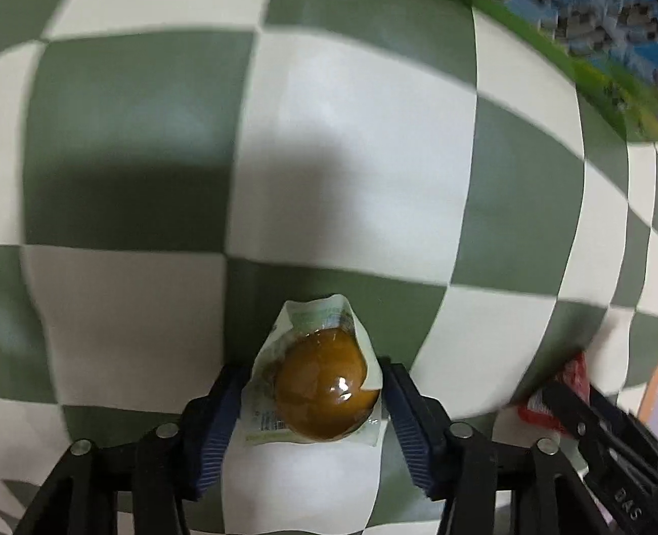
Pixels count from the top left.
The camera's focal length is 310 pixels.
Q1. Tell me the distance from the viewpoint to the spot at pixel (x=450, y=36). Report lengths in inches. Tell me briefly.
A1. Close to 3.3 in.

Q2. Tell me the distance from the viewpoint to the spot at pixel (x=257, y=62). Report lengths in inches. Tell me briefly.
A2. Close to 3.0 in.

Q3. Tell me the distance from the viewpoint to the spot at pixel (x=445, y=80). Report lengths in inches. Tell me briefly.
A3. Close to 3.4 in.

Q4. Tell me the distance from the viewpoint to the spot at pixel (x=90, y=163). Report lengths in inches. Tell me briefly.
A4. Close to 2.8 in.

